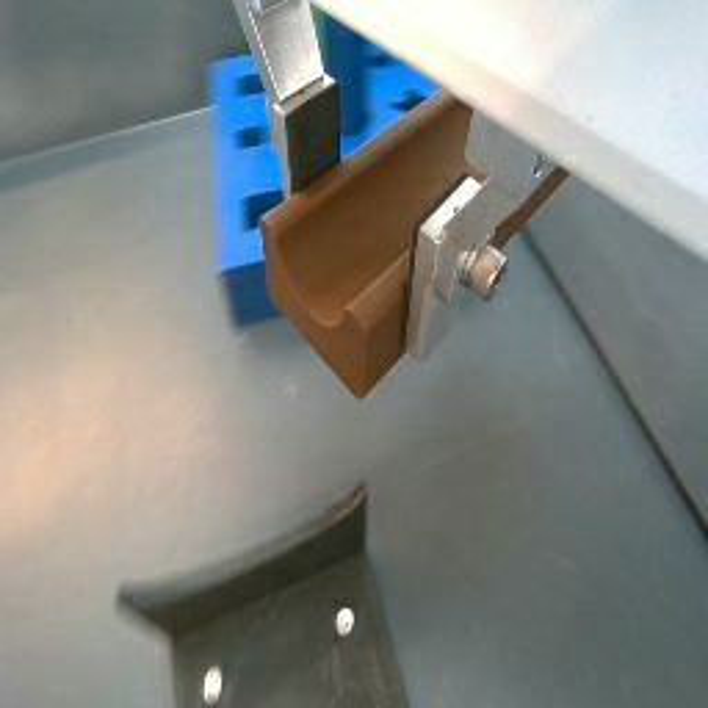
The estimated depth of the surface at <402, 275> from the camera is 13 cm.
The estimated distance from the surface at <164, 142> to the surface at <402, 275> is 43 cm.
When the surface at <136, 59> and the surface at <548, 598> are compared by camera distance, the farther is the surface at <136, 59>.
